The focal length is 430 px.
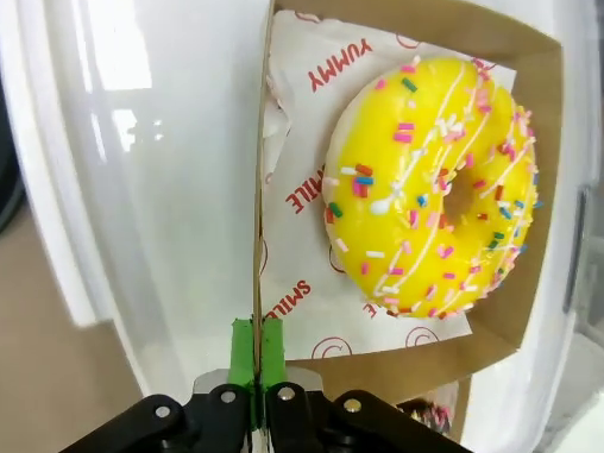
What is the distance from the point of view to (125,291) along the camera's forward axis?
169 millimetres

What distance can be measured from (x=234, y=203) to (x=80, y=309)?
0.076m

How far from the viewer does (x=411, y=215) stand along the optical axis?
0.474ft

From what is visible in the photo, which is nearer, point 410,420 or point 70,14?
point 410,420

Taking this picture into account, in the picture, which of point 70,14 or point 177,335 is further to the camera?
point 177,335

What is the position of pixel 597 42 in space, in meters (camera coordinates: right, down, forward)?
(0.183, -0.110, 0.202)

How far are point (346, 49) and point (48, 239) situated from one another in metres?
0.128

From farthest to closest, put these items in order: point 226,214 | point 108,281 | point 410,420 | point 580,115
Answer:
point 580,115 → point 226,214 → point 108,281 → point 410,420

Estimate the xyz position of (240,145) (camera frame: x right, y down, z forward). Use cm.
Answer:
(-2.5, -3.3, 17.0)

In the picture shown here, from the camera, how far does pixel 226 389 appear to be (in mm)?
100

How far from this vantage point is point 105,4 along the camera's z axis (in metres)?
0.133

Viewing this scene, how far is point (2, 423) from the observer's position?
0.177 m

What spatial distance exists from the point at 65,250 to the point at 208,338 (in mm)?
80

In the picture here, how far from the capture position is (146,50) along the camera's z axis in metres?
0.145

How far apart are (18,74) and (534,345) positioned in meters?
0.370

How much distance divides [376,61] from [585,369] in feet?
1.714

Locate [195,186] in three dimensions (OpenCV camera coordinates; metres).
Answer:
(-0.043, -0.016, 0.169)

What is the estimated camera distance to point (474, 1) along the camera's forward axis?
192 millimetres

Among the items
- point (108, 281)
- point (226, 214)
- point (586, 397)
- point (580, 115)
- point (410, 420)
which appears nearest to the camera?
point (410, 420)

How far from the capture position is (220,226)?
17.8 centimetres

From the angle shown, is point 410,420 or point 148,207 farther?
point 148,207

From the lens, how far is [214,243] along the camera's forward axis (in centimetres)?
17.9

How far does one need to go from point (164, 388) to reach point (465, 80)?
18.7 cm
